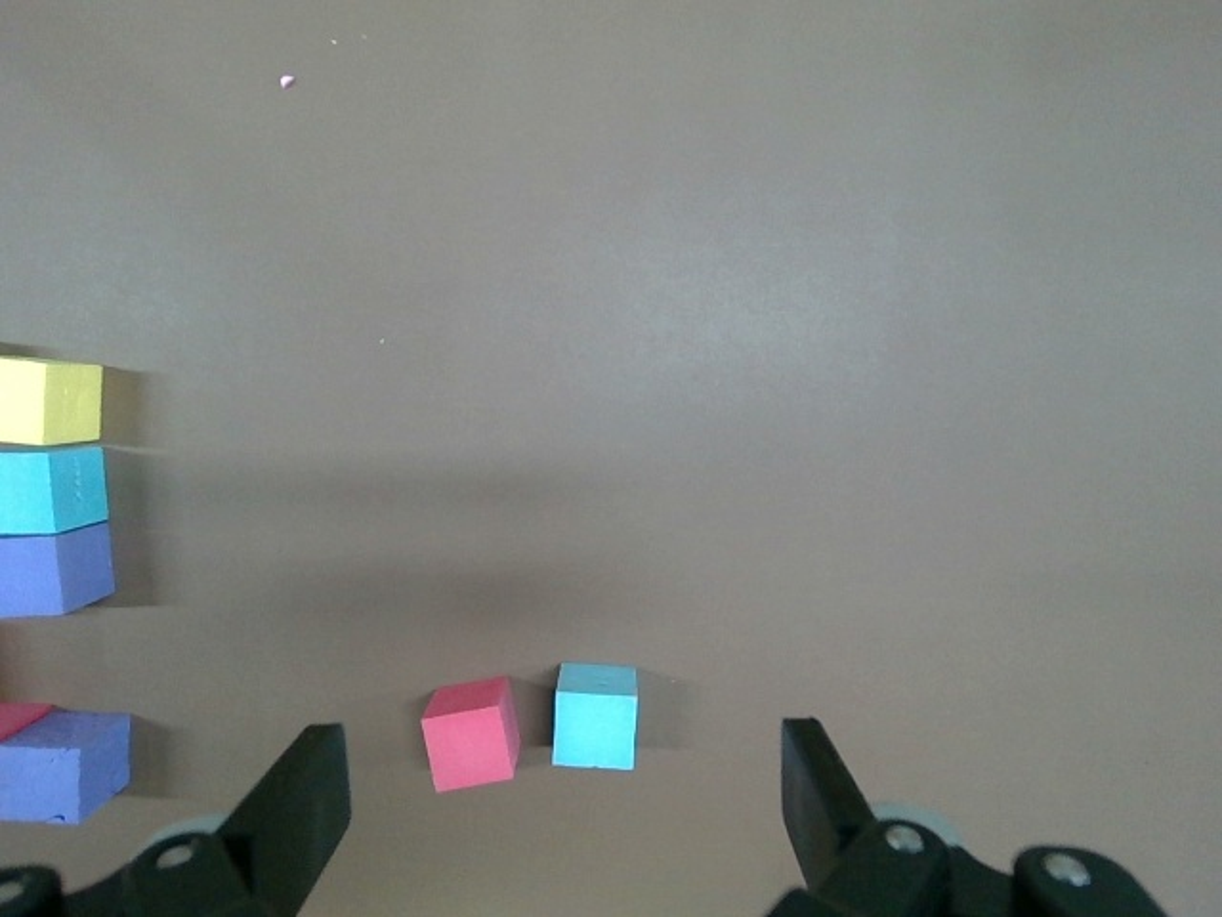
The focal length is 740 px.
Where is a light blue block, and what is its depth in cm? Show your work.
Location: (596, 696)
Edge pixels: (593, 766), (599, 665)
Apparent span = sqrt((599 - 593)^2 + (766 - 665)^2) = 101 px
True span ≈ 7.6 cm
Depth = focal length * true span / apparent span = 740 * 7.6 / 101 = 55.7 cm
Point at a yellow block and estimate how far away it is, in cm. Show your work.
Location: (48, 396)
Edge pixels: (51, 362), (51, 444)
Apparent span = 444 - 362 = 82 px
True span ≈ 5.8 cm
Depth = focal length * true span / apparent span = 740 * 5.8 / 82 = 52.3 cm
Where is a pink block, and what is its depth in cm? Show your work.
Location: (468, 725)
Edge pixels: (462, 685), (480, 783)
Apparent span = sqrt((480 - 462)^2 + (783 - 685)^2) = 100 px
True span ≈ 7.4 cm
Depth = focal length * true span / apparent span = 740 * 7.4 / 100 = 54.8 cm
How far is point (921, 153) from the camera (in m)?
0.56
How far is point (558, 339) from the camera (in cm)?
57.2
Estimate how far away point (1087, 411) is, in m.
0.58
